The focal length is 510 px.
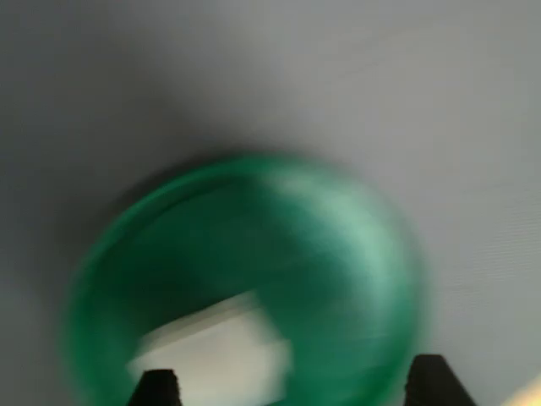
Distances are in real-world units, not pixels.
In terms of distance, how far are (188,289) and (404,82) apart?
73 mm

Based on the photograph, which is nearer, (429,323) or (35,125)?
(35,125)

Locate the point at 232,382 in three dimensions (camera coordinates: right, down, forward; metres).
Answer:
(-0.010, 0.048, 0.139)

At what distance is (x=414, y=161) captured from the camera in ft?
0.41

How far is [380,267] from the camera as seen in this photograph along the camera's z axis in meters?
0.13

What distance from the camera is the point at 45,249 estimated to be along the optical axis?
127mm

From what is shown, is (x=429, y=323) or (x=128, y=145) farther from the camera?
(x=429, y=323)

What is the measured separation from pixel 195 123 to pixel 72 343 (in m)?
0.07

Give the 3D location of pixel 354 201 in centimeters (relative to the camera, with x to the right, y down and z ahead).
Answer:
(2.1, -0.1, 12.8)

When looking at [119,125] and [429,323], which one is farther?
[429,323]

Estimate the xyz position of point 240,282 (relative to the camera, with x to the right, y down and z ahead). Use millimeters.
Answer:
(-8, 20, 131)

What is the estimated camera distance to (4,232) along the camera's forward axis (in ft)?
0.41

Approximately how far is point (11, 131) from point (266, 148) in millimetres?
58

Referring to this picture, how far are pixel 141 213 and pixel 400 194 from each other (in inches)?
2.52

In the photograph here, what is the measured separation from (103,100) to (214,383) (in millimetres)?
78

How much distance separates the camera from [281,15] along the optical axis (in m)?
0.11

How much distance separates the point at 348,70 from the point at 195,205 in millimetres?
48

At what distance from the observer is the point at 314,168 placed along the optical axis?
12.4 centimetres

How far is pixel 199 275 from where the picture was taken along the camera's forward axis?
0.425ft

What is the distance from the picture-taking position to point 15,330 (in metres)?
0.13

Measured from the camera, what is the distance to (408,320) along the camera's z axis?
0.459ft
